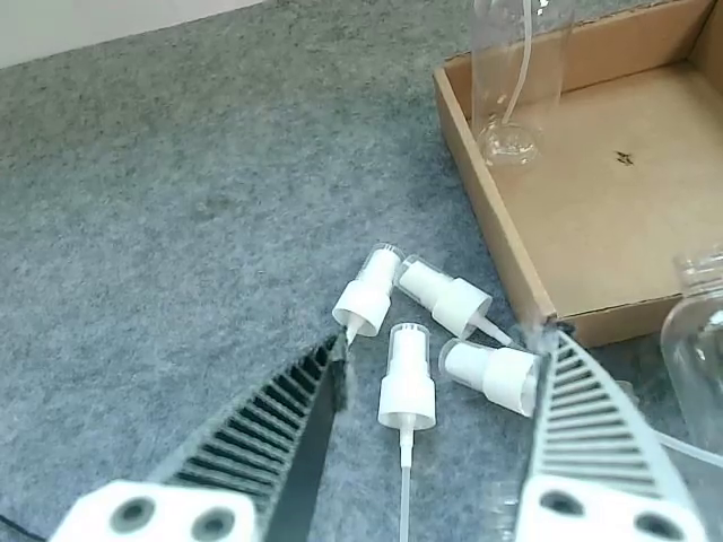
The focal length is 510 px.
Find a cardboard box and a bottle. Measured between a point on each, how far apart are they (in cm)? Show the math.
Cardboard box: at (585, 228), depth ≈ 24.5 cm
Bottle: at (517, 68), depth ≈ 22.2 cm
Difference across the image ≈ 7.8 cm
Depth difference = 24.5 − 22.2 = 2.3 cm
Straight-line distance = √(difference across the image² + depth difference²) = √(7.8² + 2.3²) = 8.1 cm
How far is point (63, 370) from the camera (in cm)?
25.7
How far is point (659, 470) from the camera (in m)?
0.07
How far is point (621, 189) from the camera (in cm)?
25.3
